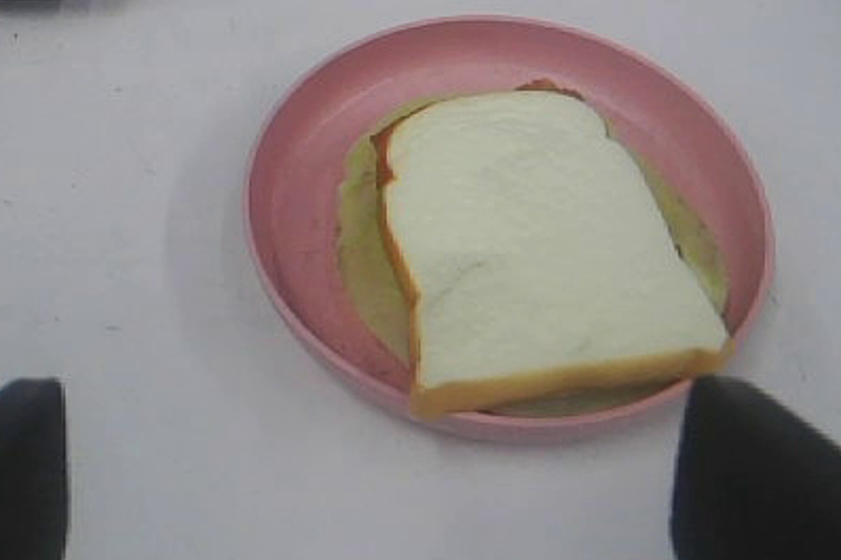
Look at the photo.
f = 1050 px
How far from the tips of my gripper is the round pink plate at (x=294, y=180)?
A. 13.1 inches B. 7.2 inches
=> A
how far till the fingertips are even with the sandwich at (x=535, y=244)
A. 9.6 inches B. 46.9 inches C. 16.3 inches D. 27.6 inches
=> A
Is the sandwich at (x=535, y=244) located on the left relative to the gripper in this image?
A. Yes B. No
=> B
